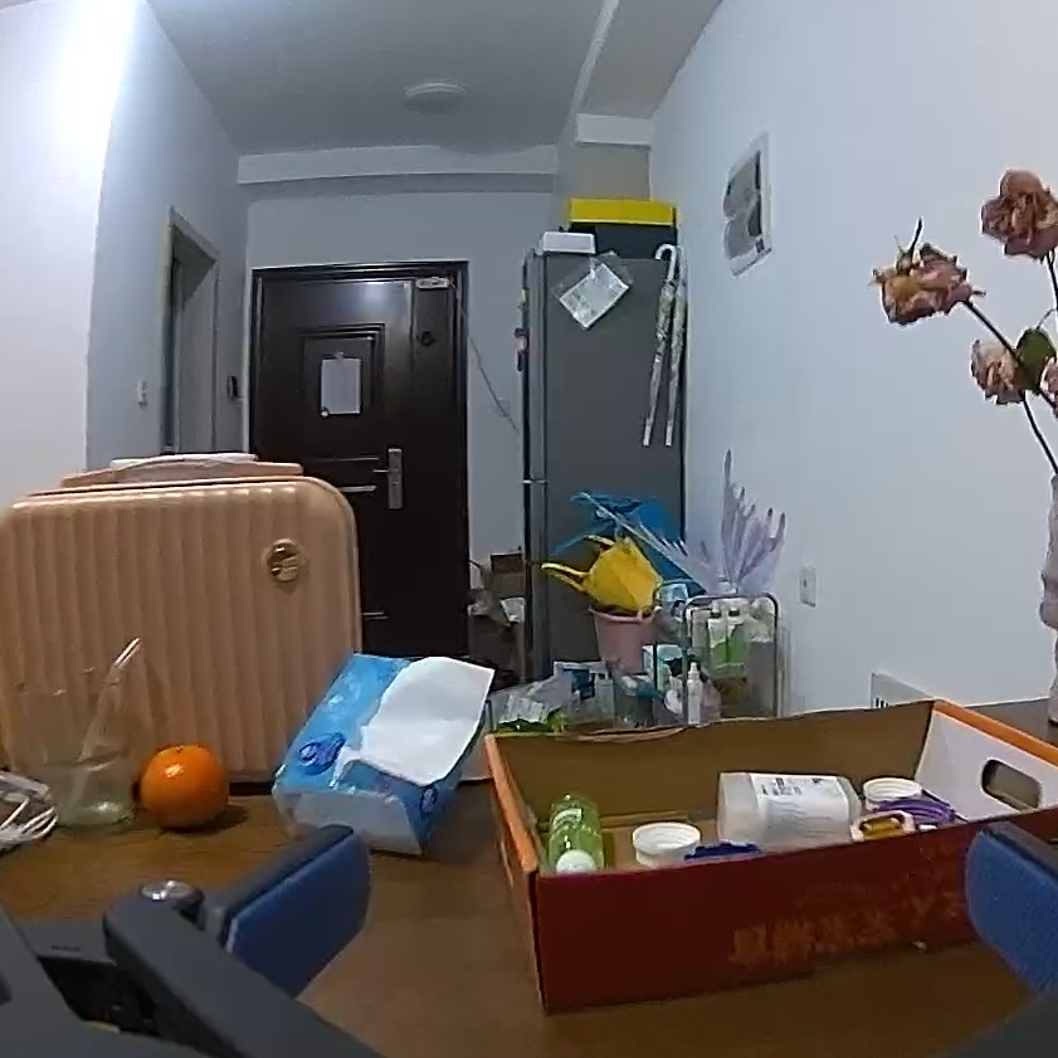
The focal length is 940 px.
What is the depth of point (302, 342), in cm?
458.7
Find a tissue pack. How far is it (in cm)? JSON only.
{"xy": [379, 751], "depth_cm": 57.2}
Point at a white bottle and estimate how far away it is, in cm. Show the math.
Position in the image: (788, 807)
Edge pixels: (716, 812), (862, 812)
Apparent span = 862 - 716 = 146 px
Physical span ≈ 8.7 cm
Distance from the camera = focal length * physical span / apparent span = 940 * 8.7 / 146 = 56.0 cm
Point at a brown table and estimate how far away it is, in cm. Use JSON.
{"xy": [437, 970], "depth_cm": 42.6}
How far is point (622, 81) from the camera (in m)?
3.35
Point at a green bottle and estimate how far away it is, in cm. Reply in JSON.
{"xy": [573, 830], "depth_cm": 53.4}
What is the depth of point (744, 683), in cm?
241.1
